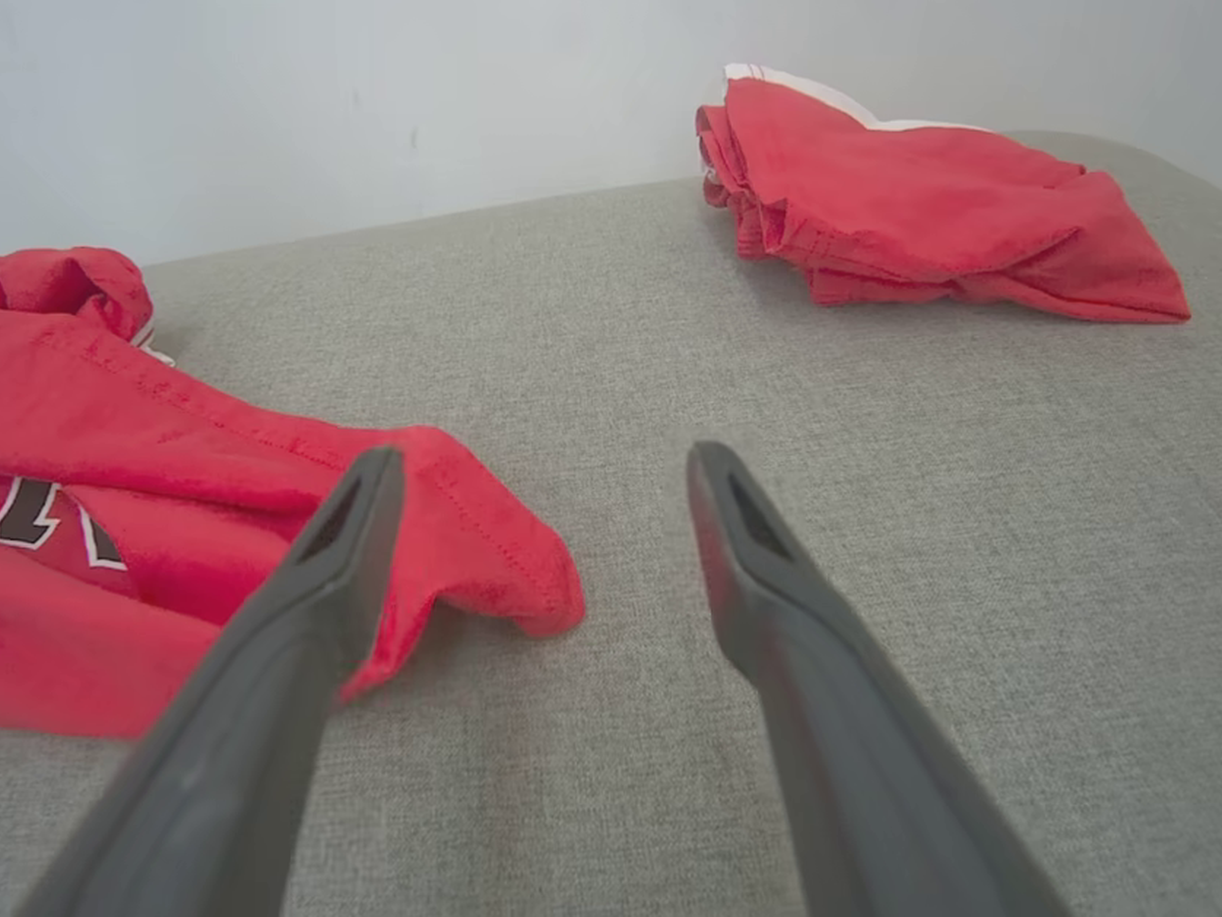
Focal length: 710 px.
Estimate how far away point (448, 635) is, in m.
0.186
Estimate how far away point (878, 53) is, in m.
0.498
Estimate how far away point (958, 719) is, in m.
0.155
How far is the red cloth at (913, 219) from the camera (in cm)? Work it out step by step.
Real size ≈ 17.3 cm
Endpoints: (709, 171), (1179, 283)
Size in pixels = √((1179 − 709)² + (283 − 171)²) = 483 px
Depth = focal length × real size / size in pixels = 710 × 17.3 / 483 = 25.4 cm
